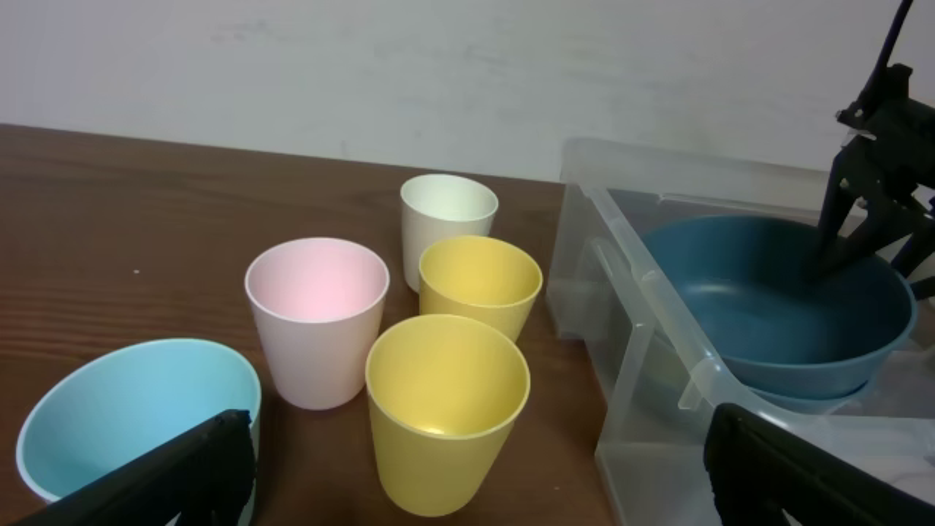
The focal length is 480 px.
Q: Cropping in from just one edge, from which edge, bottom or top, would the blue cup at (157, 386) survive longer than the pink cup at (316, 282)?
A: Top
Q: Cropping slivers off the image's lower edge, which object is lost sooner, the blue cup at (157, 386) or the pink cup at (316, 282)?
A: The blue cup
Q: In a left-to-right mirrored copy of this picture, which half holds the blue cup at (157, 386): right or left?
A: Right
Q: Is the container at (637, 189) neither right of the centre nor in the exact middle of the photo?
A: No
